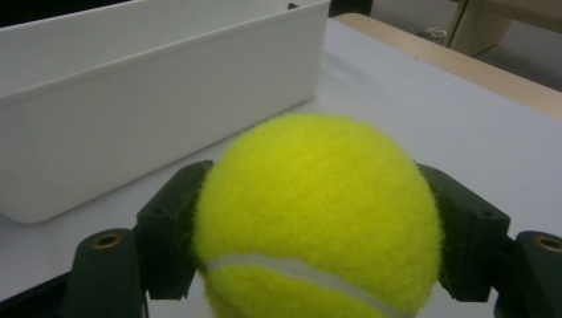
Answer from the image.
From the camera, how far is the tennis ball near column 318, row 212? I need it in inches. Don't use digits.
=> Two inches.
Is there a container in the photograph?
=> Yes, there is.
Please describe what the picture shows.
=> A dark gripper holds a fuzzy yellow-green tennis ball in front of a white bin on a pale surface.
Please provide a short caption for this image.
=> Tennis ball held by a gripper near a white bin
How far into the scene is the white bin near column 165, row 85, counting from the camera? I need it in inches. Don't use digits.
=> Seven inches.
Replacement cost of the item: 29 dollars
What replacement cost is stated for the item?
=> 29 dollars
